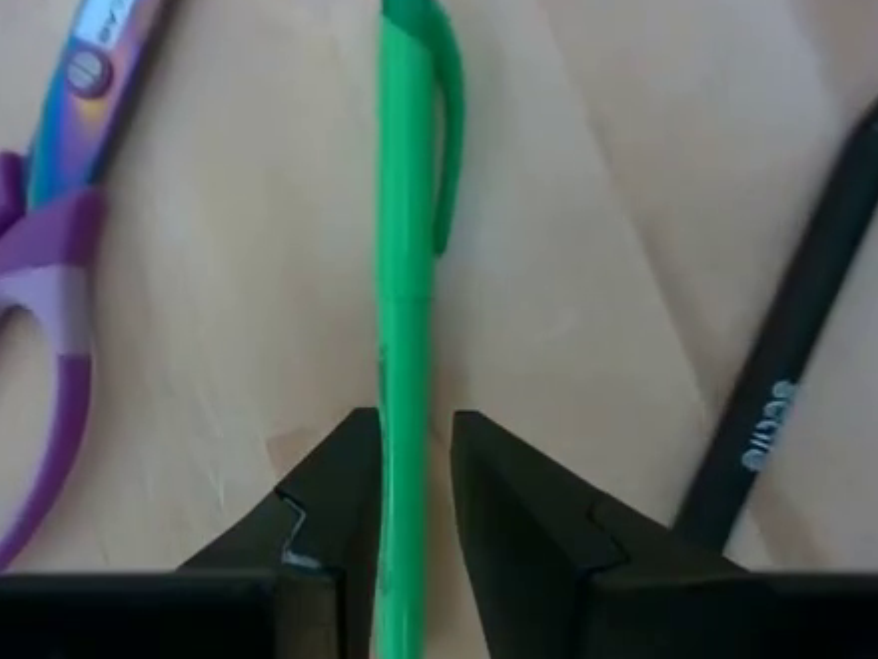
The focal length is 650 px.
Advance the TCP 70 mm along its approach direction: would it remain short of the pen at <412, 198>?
No

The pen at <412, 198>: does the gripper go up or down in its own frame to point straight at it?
Up

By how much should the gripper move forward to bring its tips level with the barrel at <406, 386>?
1.9 cm

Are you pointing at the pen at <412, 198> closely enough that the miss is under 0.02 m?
No

